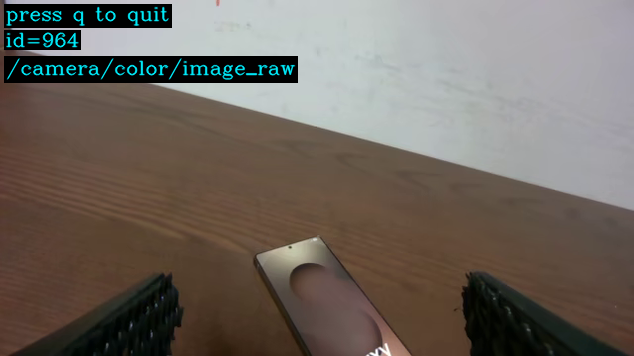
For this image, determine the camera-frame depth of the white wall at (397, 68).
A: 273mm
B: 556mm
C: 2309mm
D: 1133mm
B
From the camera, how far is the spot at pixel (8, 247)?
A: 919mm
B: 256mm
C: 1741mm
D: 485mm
B
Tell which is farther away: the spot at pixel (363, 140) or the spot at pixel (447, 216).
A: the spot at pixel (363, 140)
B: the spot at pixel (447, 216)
A
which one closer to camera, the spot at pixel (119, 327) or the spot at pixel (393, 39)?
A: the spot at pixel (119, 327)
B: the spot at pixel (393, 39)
A
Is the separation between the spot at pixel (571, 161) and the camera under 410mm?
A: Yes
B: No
B
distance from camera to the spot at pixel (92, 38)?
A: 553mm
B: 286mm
A
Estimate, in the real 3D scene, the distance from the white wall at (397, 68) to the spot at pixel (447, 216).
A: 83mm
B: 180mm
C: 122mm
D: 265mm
D
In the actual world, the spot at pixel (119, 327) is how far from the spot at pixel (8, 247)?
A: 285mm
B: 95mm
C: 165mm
A
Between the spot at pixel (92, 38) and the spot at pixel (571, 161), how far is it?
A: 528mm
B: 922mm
B
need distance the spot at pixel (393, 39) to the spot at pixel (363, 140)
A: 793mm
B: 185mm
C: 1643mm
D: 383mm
B
